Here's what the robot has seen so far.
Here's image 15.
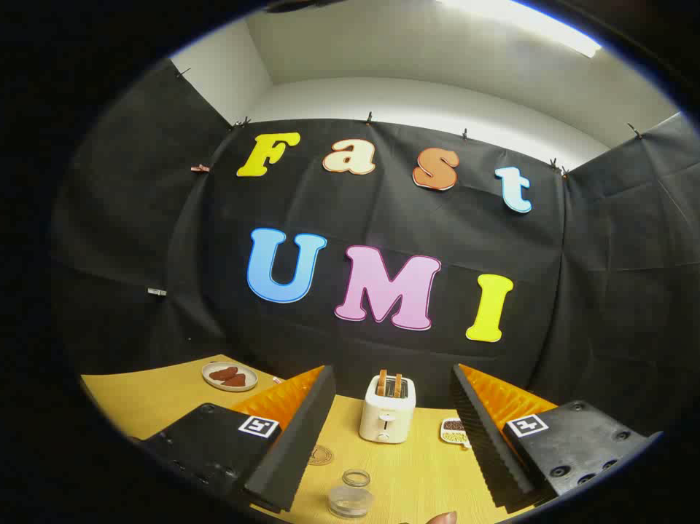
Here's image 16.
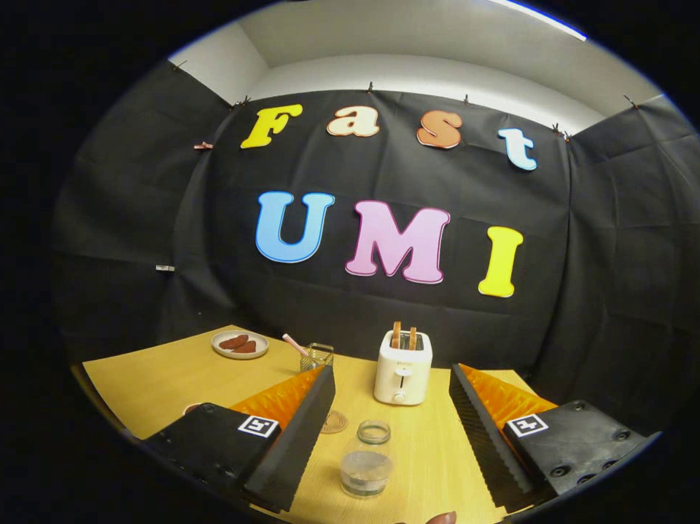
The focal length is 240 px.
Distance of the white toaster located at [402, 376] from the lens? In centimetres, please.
43.2 cm
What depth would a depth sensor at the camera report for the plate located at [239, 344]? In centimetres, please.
70.2 cm
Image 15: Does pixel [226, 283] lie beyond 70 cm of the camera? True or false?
True
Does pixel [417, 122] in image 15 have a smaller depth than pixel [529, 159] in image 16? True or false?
False
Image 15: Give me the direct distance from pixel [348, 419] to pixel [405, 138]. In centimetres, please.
125.6 cm
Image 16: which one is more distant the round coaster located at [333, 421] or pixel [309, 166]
Pixel [309, 166]
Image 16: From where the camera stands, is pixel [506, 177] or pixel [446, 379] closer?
Pixel [446, 379]
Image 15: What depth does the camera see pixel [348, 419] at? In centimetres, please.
52.1 cm
